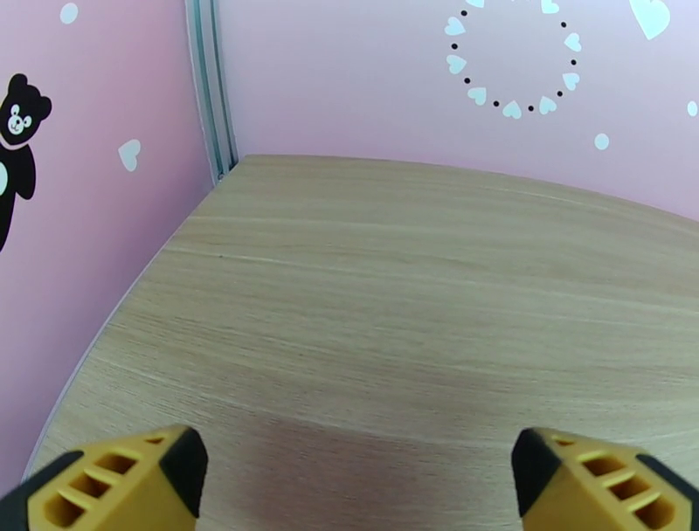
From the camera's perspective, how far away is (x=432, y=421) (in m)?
0.19

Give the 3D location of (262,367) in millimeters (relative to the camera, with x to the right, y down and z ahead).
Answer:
(-58, 60, 225)

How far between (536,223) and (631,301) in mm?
128

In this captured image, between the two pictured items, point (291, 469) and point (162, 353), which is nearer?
point (291, 469)

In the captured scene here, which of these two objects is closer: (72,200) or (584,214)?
(72,200)

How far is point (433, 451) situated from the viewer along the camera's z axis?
0.593ft

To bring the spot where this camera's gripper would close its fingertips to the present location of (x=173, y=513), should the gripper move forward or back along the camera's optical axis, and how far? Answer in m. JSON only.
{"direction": "back", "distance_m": 0.024}

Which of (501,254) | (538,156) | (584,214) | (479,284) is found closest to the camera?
(479,284)

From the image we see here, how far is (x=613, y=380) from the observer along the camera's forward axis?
19.9 cm

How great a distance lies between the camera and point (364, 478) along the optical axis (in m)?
0.17

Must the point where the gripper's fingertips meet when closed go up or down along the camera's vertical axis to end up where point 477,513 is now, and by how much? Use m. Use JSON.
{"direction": "down", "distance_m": 0.076}

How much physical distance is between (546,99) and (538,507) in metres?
0.42

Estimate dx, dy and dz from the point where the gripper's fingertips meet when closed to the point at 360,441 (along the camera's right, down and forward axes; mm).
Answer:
(1, 44, 97)

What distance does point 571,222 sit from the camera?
33.7 cm

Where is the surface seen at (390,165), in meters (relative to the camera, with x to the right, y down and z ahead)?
(0.043, -0.128, 0.424)

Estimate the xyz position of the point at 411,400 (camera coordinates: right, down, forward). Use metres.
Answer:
(0.034, 0.075, 0.206)

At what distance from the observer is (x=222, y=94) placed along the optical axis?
42.2 centimetres

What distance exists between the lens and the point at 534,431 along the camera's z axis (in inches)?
3.32

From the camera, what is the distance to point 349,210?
35.2cm

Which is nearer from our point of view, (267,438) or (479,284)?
(267,438)

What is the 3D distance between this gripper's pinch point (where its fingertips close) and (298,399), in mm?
126

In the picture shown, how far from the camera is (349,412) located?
0.20 metres

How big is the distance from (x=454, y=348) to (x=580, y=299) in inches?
4.95

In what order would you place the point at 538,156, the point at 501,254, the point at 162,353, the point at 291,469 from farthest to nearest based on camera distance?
the point at 538,156, the point at 501,254, the point at 162,353, the point at 291,469

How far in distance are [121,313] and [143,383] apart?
0.263 ft

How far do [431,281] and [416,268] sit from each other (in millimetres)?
18

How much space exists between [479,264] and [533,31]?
0.28 metres
